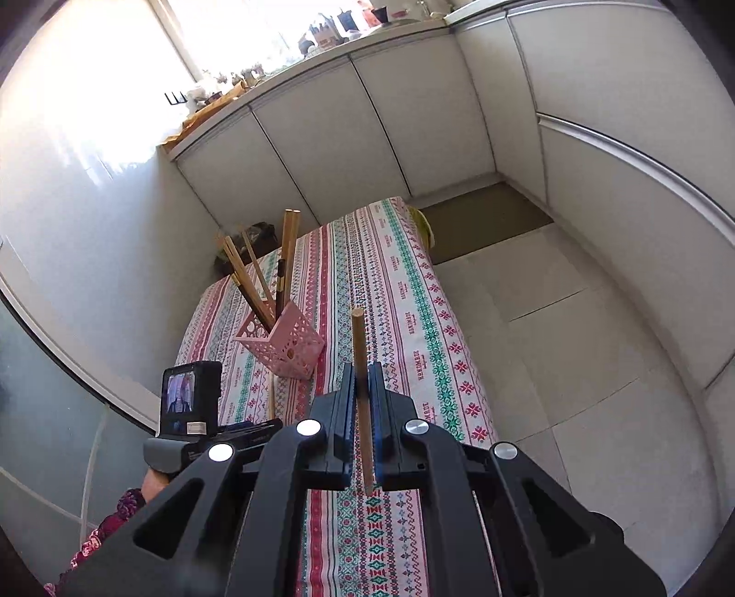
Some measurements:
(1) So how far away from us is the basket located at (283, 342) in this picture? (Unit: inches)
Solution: 13.4 in
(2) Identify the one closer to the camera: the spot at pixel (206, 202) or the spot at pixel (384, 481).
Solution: the spot at pixel (384, 481)
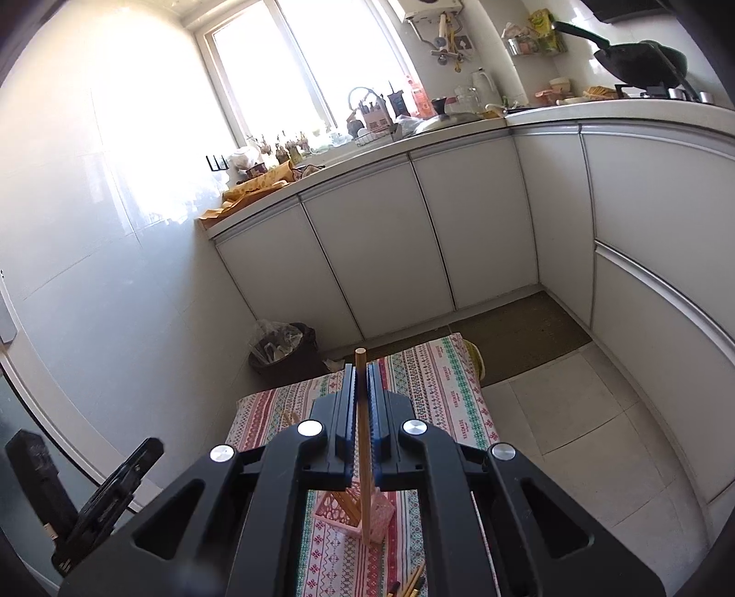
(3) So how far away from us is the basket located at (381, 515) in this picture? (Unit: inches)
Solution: 12.4 in
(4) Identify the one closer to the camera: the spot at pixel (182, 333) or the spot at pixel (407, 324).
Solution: the spot at pixel (182, 333)
